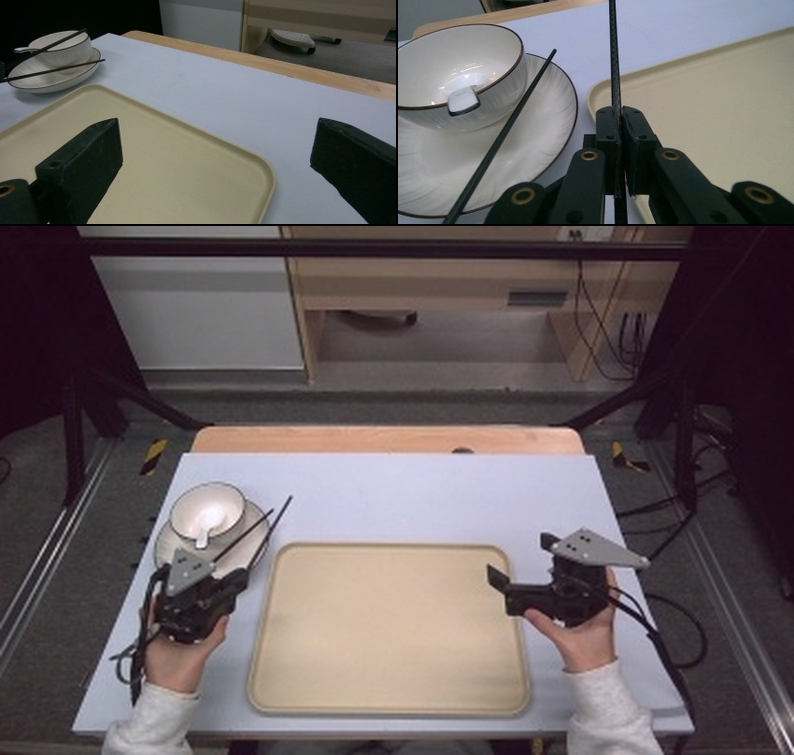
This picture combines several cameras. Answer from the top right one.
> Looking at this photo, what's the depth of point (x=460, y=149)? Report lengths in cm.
Depth: 19cm.
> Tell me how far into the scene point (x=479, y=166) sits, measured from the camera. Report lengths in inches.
About 7in from the camera.
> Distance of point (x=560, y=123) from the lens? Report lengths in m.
The camera is 0.20m from point (x=560, y=123).
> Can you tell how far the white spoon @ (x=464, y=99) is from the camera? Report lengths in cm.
Depth: 12cm.
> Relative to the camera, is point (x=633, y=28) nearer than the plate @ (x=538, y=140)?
no
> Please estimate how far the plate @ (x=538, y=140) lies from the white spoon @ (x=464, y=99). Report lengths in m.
Straight line: 0.08m.
